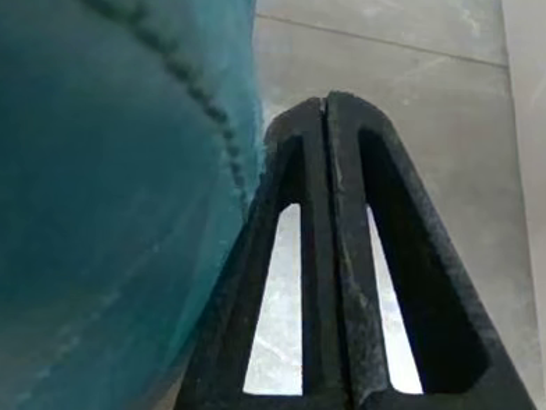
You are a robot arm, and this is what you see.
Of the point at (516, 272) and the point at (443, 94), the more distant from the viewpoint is the point at (443, 94).
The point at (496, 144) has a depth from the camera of 117.1 centimetres.
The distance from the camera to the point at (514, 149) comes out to 116.9 centimetres.
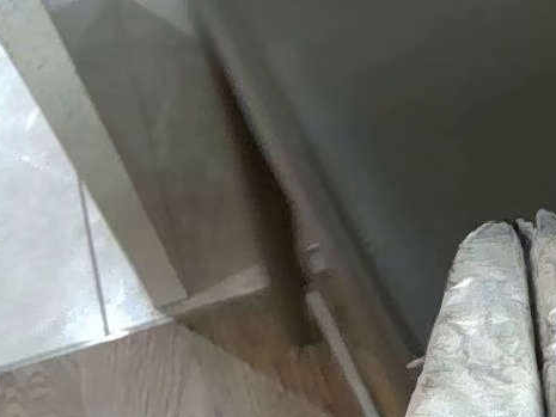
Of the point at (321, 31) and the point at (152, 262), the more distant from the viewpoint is the point at (152, 262).
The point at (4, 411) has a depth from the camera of 92.9 centimetres.
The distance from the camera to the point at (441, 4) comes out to 38.3 centimetres.
